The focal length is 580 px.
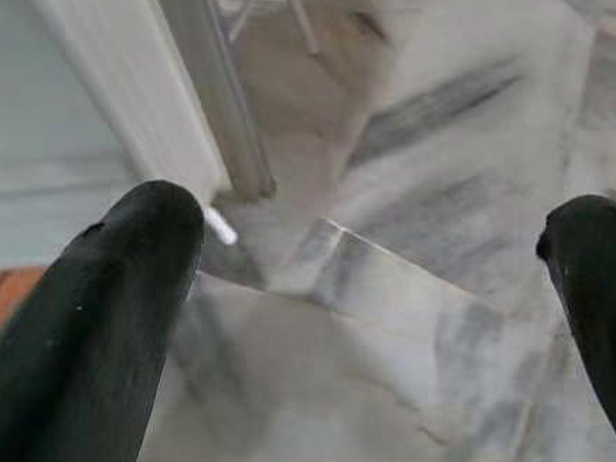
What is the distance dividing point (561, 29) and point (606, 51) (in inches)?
3.53

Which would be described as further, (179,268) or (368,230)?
(368,230)

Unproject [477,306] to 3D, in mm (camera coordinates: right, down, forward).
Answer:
(221, 98, 744)

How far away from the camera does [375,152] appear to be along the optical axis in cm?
88.8

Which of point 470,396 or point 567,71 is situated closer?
point 470,396

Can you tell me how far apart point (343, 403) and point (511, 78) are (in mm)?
597

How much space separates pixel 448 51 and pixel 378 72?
132 mm

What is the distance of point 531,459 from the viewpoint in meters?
0.645

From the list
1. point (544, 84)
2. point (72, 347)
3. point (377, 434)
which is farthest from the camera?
point (544, 84)

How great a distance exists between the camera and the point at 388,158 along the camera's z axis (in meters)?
0.879

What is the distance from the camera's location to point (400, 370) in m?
0.712

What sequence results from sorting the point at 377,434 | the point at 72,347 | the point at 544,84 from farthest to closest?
the point at 544,84 → the point at 377,434 → the point at 72,347

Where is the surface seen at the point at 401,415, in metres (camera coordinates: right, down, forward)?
(0.110, 0.216, 0.684)

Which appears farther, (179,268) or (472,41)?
(472,41)

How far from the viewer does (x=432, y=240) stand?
2.629 ft

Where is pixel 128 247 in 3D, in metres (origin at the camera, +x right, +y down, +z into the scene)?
(-0.024, 0.002, 0.078)

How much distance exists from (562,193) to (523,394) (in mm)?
304

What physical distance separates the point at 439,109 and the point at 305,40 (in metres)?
0.272

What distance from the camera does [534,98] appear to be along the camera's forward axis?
2.980ft

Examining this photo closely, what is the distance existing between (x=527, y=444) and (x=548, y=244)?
63.8cm

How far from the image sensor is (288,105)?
952mm

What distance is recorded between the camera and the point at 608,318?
78 mm

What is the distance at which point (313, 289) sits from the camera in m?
0.782
